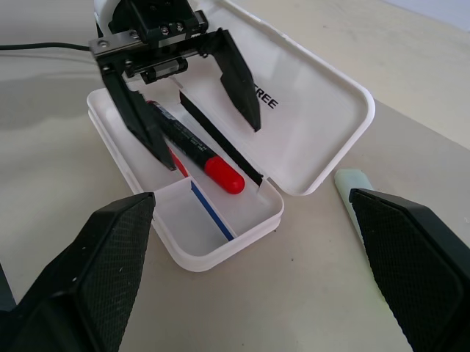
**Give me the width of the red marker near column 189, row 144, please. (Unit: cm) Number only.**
1.8

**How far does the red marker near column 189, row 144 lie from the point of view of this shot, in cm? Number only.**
24.7

